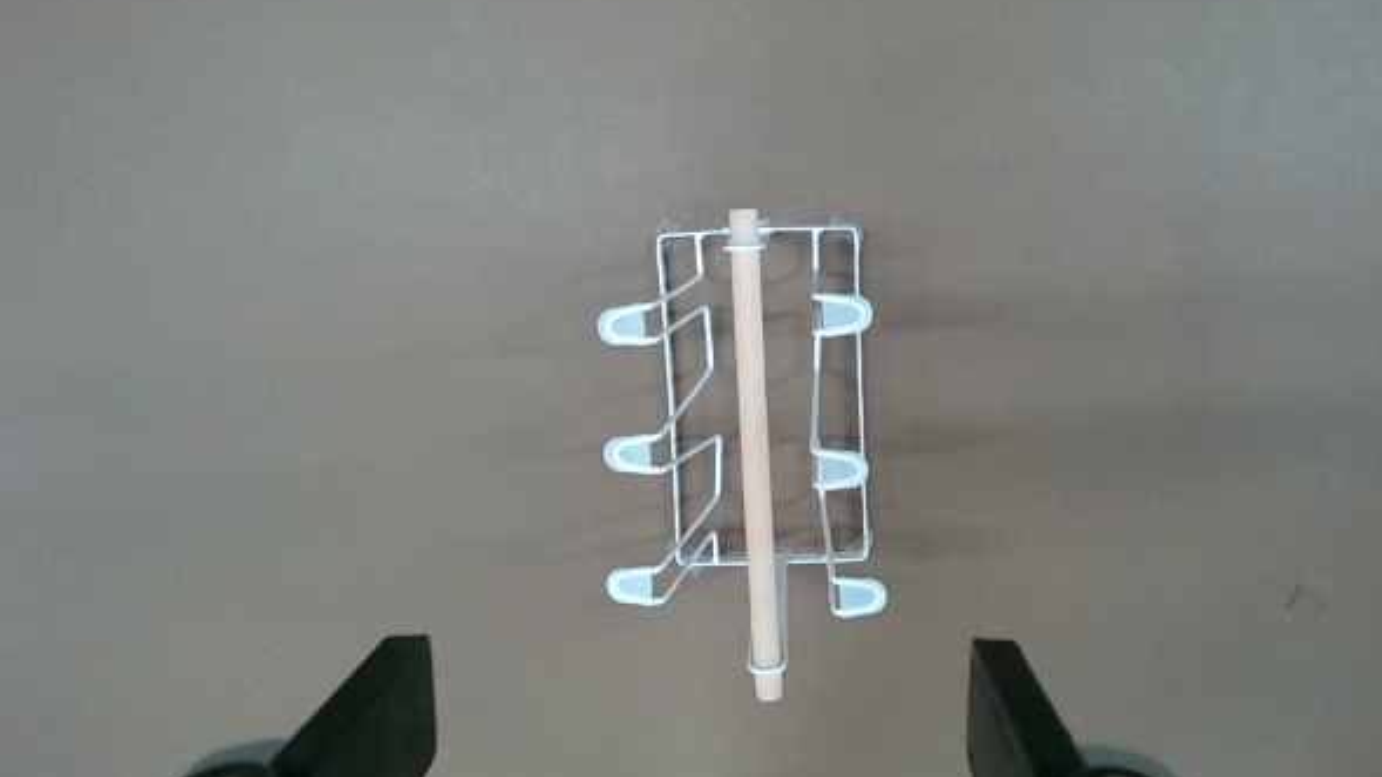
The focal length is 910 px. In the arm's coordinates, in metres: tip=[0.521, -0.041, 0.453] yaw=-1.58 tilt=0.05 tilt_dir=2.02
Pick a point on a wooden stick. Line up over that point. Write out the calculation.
Wooden stick: pixel (742, 221)
Going straight down, the gripper lands at: (765, 414)
Error right in the picture: about -0.008 m
Error up in the picture: about 0.093 m
Picture right, in the arm's axes = (cos(yaw), sin(yaw)) = (cos(-1.58), sin(-1.58)) = (-0.009, -1.000)
Picture up, in the arm's axes = (-sin(yaw), cos(yaw)) = (1.000, -0.009)
Move = error right * picture right + error up * picture up = -0.008 * (-0.009, -1.000) + 0.093 * (1.000, -0.009) = (0.093, 0.007) m
New position = tip + move = (0.521, -0.041) + (0.093, 0.007) = (0.614, -0.034) m
Length of the move = sqrt(0.093^2 + 0.007^2) = 0.093 m
Lined up before moving (within 0.02 m)? 0.093 >= 0.02, so no
